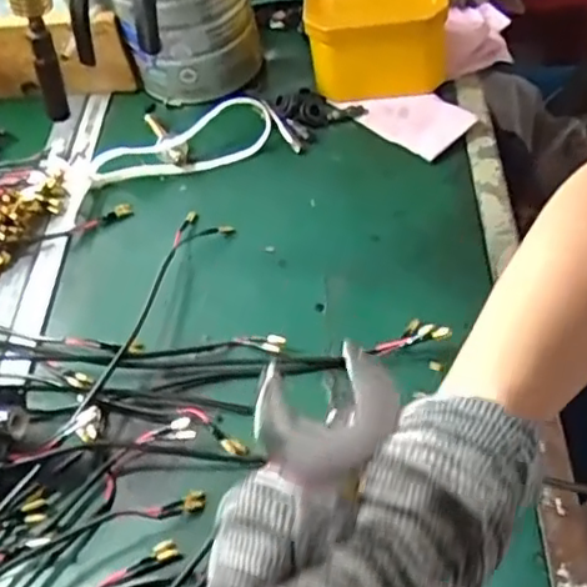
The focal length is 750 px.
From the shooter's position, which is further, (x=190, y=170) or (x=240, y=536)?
(x=190, y=170)

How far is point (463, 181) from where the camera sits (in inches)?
19.45

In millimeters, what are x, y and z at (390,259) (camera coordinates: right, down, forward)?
(60, -21, 466)

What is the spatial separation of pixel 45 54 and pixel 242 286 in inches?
7.07

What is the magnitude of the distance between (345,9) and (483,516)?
1.491ft

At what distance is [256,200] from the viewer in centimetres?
50.3

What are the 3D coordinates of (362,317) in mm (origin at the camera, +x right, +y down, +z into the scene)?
(40, 14, 438)

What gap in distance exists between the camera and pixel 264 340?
0.42 metres

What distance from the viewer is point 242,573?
166 mm

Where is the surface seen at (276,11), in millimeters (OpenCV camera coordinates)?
(-14, -240, 636)

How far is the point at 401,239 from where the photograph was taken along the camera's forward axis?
1.547 feet

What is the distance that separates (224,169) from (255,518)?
14.97 inches

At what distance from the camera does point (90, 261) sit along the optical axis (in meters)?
0.49

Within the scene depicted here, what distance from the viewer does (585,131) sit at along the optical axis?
801 mm

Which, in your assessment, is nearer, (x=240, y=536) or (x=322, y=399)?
(x=240, y=536)

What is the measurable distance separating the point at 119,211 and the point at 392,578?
15.61 inches

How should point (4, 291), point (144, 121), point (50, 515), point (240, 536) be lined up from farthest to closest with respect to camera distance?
1. point (144, 121)
2. point (4, 291)
3. point (50, 515)
4. point (240, 536)

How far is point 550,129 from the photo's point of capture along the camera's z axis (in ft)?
2.69

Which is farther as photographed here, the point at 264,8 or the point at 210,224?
the point at 264,8

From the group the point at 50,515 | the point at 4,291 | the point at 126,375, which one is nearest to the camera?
the point at 50,515

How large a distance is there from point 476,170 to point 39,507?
33.2cm

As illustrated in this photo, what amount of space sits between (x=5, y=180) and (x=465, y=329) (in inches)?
13.44

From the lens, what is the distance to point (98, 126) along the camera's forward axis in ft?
1.90
